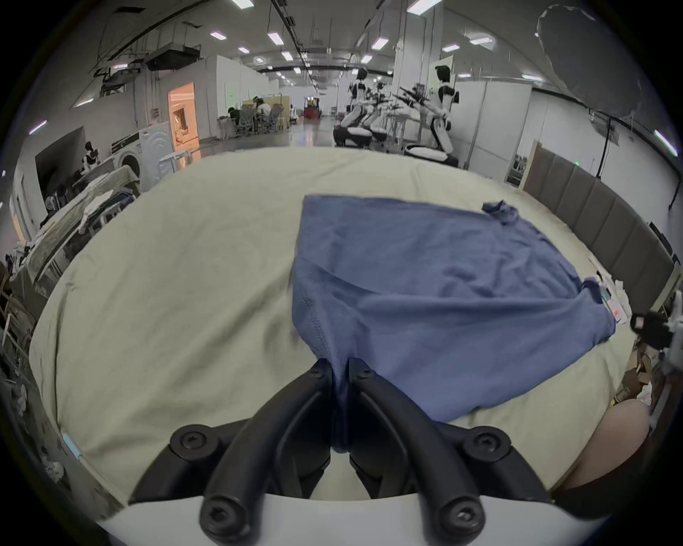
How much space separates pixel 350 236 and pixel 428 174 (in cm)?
56.5

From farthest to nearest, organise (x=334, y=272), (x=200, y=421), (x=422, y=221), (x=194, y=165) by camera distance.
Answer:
(x=194, y=165) → (x=422, y=221) → (x=334, y=272) → (x=200, y=421)

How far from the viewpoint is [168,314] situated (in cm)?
16.6

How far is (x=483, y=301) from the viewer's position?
0.184 meters

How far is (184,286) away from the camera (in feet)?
0.642

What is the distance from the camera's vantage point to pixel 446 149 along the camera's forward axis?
2.112m

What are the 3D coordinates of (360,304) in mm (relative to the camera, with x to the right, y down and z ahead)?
(17, 28, 185)

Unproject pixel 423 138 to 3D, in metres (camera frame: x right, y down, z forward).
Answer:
(1.934, -3.216, 3.825)

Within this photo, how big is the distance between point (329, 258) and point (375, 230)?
9.6 cm

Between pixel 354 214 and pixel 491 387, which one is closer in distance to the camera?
pixel 491 387

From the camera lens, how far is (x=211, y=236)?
0.883ft

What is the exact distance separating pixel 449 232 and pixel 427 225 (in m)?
0.040

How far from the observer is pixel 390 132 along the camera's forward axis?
4.062 meters

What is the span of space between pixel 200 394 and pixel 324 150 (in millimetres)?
898

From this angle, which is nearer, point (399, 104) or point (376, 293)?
point (376, 293)

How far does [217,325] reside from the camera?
0.546 ft

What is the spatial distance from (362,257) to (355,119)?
13.372ft

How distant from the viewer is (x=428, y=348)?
6.12 inches

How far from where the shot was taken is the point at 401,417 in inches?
2.60

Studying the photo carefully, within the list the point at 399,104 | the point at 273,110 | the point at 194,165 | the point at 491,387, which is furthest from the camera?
the point at 273,110

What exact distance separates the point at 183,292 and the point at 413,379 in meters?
0.256

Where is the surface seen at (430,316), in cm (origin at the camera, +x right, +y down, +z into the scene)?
(8.4, 4.1, 17.7)
